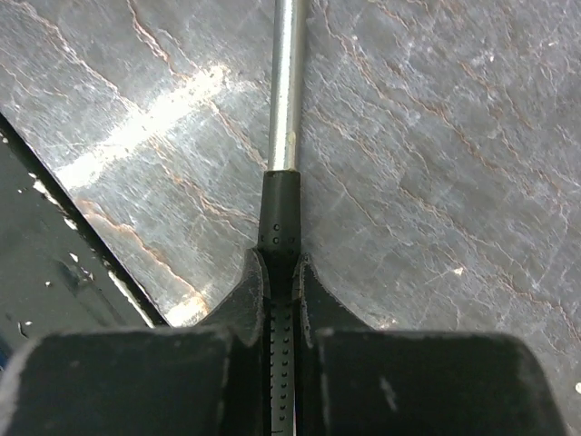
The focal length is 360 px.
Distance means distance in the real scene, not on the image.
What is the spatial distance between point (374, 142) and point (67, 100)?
0.125 metres

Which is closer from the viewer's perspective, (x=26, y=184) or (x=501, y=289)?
(x=26, y=184)

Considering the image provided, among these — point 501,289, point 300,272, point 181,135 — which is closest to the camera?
point 300,272

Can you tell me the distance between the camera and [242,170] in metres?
0.149

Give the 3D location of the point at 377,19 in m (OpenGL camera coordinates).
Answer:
(0.036, 0.082, -0.144)

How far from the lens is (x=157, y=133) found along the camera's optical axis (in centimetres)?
14.4

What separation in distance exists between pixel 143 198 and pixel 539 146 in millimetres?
176

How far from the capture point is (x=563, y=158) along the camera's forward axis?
162 mm

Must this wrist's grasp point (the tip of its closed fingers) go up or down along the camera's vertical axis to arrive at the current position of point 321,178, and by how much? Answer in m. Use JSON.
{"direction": "up", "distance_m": 0.035}

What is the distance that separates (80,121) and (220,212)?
6.6cm

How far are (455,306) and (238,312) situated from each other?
0.410 feet

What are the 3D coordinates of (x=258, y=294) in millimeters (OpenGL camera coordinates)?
(-9, -21, -100)

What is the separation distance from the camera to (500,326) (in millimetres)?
173

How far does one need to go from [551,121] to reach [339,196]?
102mm

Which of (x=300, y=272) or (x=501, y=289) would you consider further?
(x=501, y=289)

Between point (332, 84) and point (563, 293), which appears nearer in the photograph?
point (332, 84)

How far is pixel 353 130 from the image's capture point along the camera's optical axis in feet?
0.495

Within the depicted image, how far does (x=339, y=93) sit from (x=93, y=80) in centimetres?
9.8

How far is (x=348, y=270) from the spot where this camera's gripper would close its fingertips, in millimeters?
32

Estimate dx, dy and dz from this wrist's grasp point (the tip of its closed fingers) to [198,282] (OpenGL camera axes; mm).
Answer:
(-38, -10, -6)

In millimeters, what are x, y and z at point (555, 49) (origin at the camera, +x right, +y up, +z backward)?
(116, 74, -153)

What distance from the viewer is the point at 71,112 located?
13.9cm

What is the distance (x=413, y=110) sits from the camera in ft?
0.498

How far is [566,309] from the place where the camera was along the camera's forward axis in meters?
0.175

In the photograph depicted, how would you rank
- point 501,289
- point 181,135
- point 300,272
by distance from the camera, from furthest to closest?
1. point 501,289
2. point 181,135
3. point 300,272

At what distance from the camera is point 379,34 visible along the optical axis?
14.5cm

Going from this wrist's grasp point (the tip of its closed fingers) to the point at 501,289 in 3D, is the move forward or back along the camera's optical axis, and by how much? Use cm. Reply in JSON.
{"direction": "forward", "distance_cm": 2.1}
